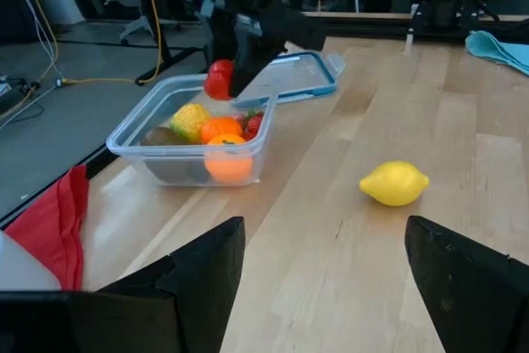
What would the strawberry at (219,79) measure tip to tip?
4.3cm.
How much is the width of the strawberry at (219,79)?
2.7cm.
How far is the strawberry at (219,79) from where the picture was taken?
35.1cm.
